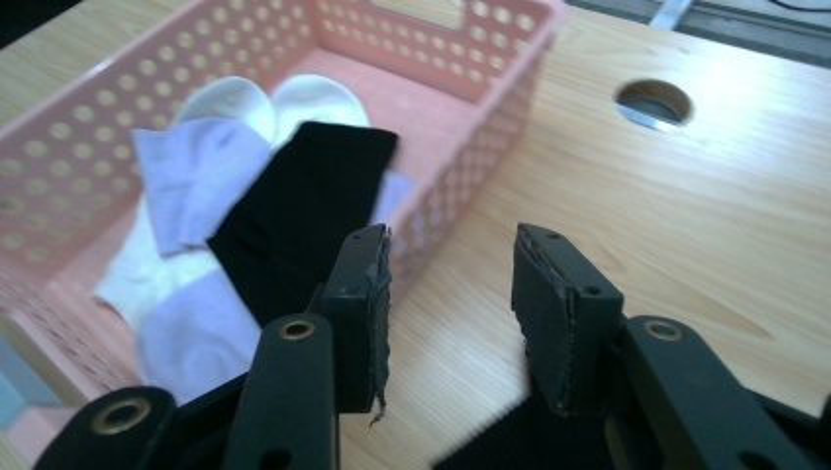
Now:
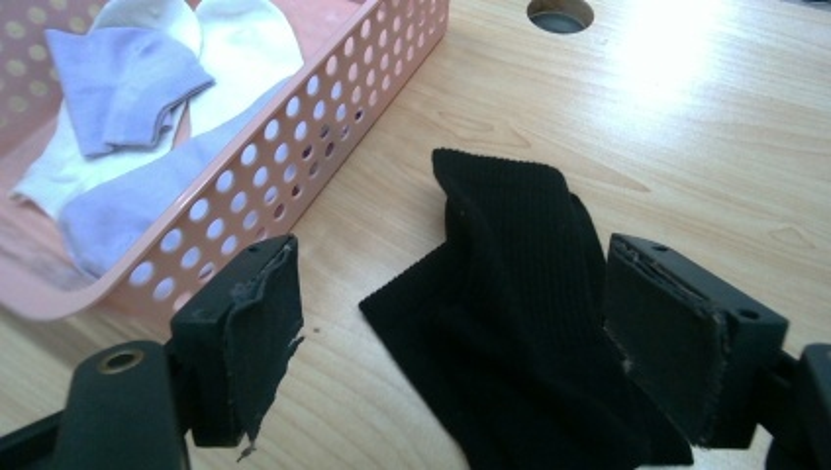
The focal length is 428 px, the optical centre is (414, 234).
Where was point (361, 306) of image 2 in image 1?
[436, 459]
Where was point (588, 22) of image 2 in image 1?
[685, 112]
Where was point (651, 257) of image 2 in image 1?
on the gripper
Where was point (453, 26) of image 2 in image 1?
[533, 117]
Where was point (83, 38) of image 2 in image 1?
[164, 133]
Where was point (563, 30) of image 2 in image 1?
[656, 122]
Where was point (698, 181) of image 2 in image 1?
[830, 327]
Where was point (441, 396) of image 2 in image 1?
out of view
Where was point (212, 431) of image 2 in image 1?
on the gripper
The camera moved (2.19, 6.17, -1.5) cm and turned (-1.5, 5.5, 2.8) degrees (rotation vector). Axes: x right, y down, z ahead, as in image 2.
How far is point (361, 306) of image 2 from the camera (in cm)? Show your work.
Same point in image 1: (436, 459)
Lens distortion: small
Without the rotation = (436, 459) rotated by (1.5, -5.5, -2.8) degrees = (405, 444)
Shift in y = 444 - 306 = 138 px
Pixels from centre = 444 - 234 = 210 px
Depth = (focal length × move down - pixels from centre × move ahead) / shift = (428 × 6.17 - 210 × (-1.5)) / 138 = (2640.76 - (-315)) / 138 = 2955.76 / 138 = 21.4 cm
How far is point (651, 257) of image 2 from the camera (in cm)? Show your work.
Same point in image 1: it moves with the camera, so can't triangulate
Estimated depth ≈ 8.2 cm
